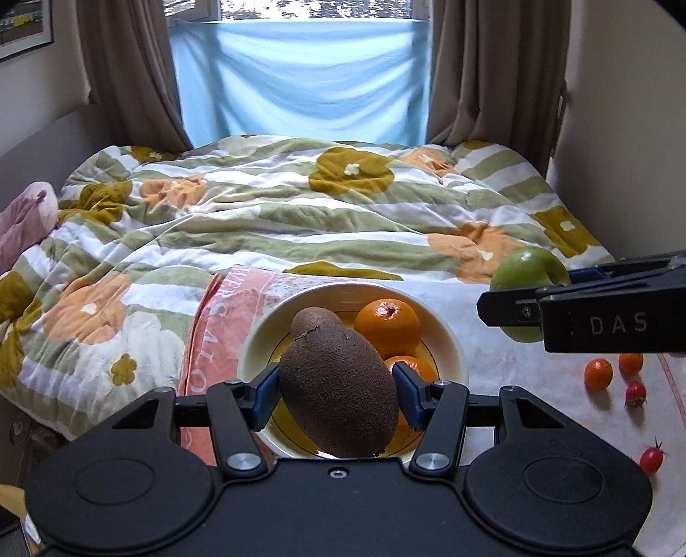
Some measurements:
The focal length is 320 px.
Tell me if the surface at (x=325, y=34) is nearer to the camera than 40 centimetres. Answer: no
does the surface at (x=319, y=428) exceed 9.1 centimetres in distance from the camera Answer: yes
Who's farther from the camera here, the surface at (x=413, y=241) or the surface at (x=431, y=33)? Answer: the surface at (x=431, y=33)
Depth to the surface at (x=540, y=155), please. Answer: about 115.3 centimetres
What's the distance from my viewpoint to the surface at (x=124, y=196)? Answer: about 81.5 centimetres
